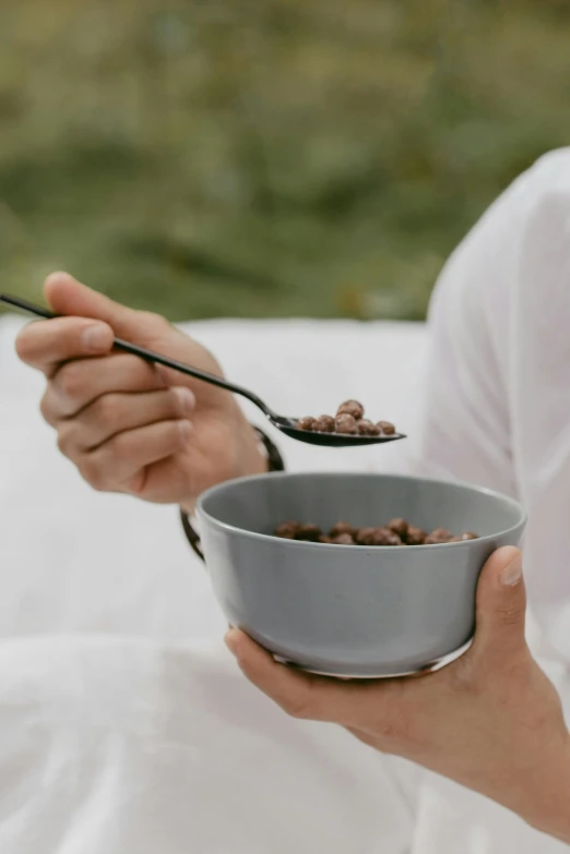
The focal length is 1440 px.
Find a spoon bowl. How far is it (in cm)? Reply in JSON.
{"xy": [329, 436], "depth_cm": 66.7}
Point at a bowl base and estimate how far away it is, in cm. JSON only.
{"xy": [384, 675], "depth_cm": 62.3}
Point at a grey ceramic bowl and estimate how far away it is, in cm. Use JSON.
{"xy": [352, 578], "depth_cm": 59.1}
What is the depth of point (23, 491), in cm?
96.9
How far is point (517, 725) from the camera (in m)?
0.653
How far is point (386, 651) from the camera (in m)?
0.607
